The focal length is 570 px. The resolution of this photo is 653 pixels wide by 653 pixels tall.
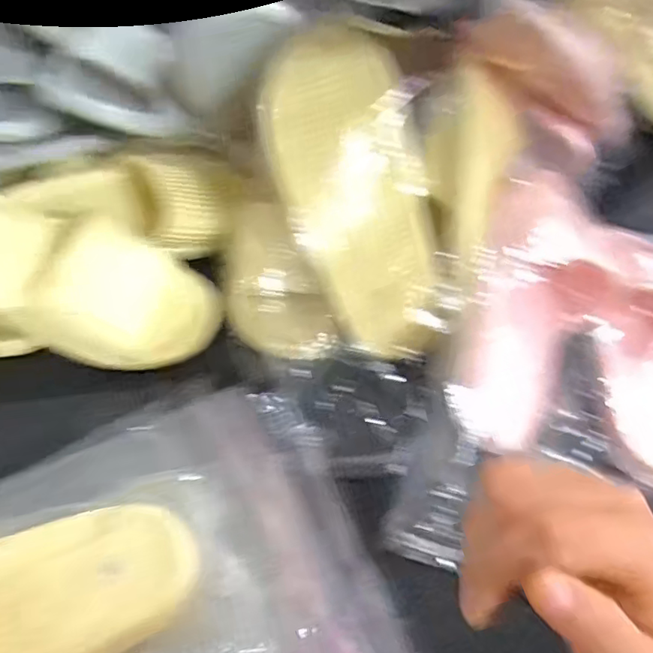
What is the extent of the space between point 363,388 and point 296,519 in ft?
0.35

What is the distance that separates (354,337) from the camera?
446 millimetres

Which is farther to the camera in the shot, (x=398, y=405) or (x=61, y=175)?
(x=61, y=175)

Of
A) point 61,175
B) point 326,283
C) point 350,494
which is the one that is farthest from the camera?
point 61,175

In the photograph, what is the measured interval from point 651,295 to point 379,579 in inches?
11.93

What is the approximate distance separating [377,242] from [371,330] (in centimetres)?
6.9

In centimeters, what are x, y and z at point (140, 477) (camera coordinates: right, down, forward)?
(-12.7, 10.4, 39.4)

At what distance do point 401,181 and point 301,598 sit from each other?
307 millimetres

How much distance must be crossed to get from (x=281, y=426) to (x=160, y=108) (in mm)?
285

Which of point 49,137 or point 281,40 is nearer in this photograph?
point 281,40

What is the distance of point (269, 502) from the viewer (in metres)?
0.40

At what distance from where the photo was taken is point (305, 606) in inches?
14.19

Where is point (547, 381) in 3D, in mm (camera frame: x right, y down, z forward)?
(169, 42, 441)

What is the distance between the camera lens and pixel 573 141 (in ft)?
1.77

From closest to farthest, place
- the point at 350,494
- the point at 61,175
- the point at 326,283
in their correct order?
the point at 350,494
the point at 326,283
the point at 61,175

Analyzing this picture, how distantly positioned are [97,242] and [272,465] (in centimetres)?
21.7

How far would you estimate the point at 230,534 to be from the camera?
1.254ft

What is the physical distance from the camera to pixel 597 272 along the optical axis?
1.420 feet

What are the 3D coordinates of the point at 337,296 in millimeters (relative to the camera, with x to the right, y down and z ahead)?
(9, -23, 455)

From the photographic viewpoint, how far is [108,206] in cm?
51.5

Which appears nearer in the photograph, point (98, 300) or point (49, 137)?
point (98, 300)

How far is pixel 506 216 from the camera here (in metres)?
0.44

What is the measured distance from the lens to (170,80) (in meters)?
0.47
